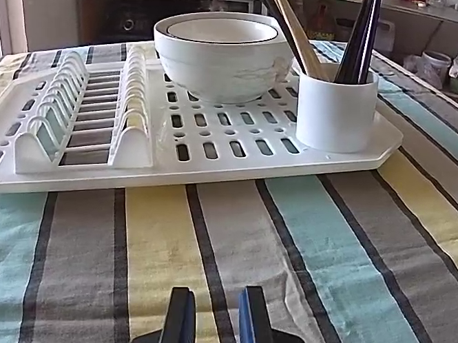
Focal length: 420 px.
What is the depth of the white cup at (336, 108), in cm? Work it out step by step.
Real size ≈ 6.6 cm
Opposite edges: (297, 104), (375, 112)
Apparent size = sqrt((375 - 297)^2 + (112 - 104)^2) = 78 px
Distance from the camera = focal length * real size / apparent size = 420 * 6.6 / 78 = 35.5 cm
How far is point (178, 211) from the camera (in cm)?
29.1
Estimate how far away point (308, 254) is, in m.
0.26
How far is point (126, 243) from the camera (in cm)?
26.0
